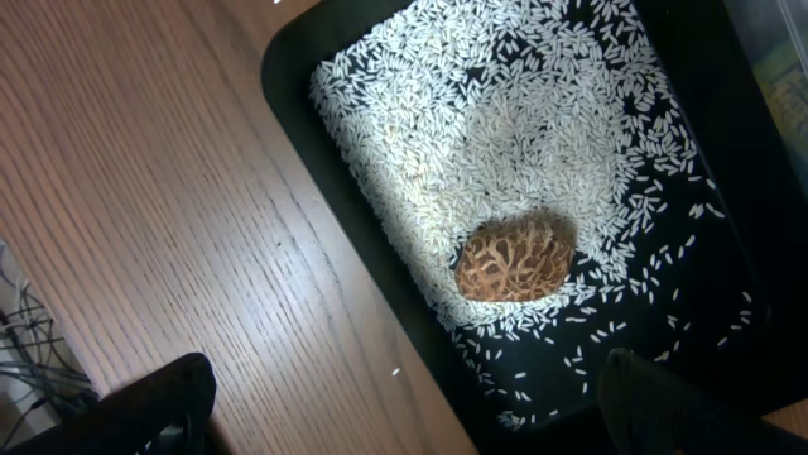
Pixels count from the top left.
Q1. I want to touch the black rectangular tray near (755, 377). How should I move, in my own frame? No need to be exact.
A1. 8 inches to the right, 4 inches down, 4 inches forward

